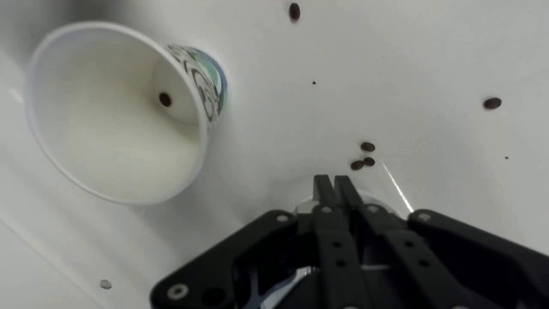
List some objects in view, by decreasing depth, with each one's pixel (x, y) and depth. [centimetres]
- dark brown bean: [368, 146]; 25.9 cm
- dark brown bean: [164, 98]; 23.9 cm
- dark brown bean: [490, 103]; 23.9 cm
- white paper cup: [139, 127]; 19.9 cm

